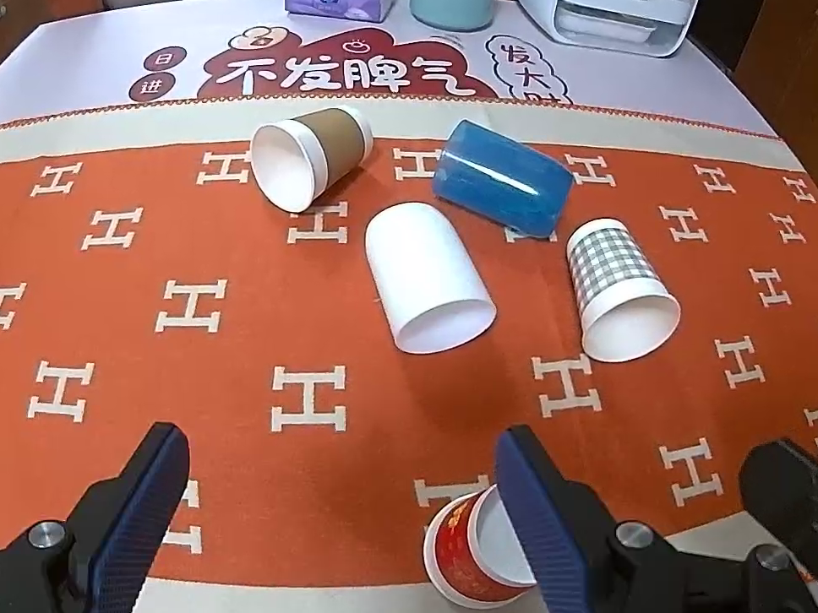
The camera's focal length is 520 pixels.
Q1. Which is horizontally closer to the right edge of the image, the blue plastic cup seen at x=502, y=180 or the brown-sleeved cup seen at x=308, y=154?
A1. the blue plastic cup

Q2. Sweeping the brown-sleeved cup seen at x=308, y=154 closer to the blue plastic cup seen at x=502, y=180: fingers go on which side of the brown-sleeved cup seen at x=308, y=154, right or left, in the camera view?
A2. left

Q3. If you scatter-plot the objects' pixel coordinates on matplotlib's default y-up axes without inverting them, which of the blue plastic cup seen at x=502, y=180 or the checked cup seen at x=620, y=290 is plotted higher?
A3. the checked cup

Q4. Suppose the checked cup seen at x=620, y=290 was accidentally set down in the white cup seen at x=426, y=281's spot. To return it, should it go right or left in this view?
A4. right

